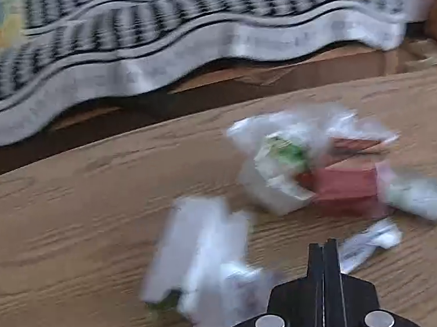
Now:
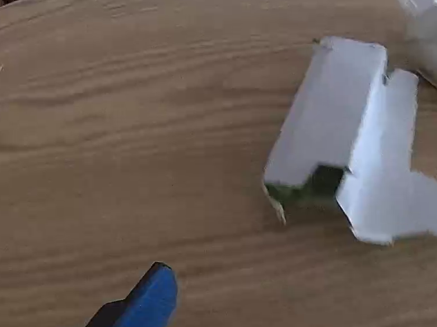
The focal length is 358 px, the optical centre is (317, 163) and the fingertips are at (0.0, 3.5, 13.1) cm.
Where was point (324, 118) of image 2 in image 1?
[172, 259]
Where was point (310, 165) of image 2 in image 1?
[163, 289]
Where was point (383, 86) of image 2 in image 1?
[223, 224]
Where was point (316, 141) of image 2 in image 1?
[167, 274]
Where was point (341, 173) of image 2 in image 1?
[179, 293]
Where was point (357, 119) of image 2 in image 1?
[189, 256]
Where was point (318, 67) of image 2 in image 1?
[171, 224]
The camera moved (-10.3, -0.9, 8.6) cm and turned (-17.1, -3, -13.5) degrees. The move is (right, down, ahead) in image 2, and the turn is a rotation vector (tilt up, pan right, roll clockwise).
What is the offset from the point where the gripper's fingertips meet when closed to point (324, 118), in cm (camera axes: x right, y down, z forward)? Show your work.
Match in image 1: (172, 259)
Lens distortion: too large to triangulate
Depth ≈ 16.6 cm
Right of the camera = (x - centre x) × depth / focal length = (324 - 317) × 16.6 / 358 = 0.3 cm
Down from the camera = (y - centre y) × depth / focal length = (118 - 163) × 16.6 / 358 = -2.1 cm
Offset = (right, down, depth) - fingertips = (0.3, -2.1, 16.6) - (0.0, 3.5, 13.1) = (0.3, -5.6, 3.5) cm
Would the fingertips close on that exact spot? no
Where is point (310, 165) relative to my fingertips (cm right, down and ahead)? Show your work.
Match in image 1: (163, 289)
Lens distortion: too large to triangulate
Depth ≈ 15.4 cm
Right of the camera = (x - centre x) × depth / focal length = (310 - 317) × 15.4 / 358 = -0.3 cm
Down from the camera = (y - centre y) × depth / focal length = (165 - 163) × 15.4 / 358 = 0.1 cm
Offset = (right, down, depth) - fingertips = (-0.3, 0.1, 15.4) - (0.0, 3.5, 13.1) = (-0.3, -3.4, 2.3) cm
Would the fingertips close on that exact spot? no
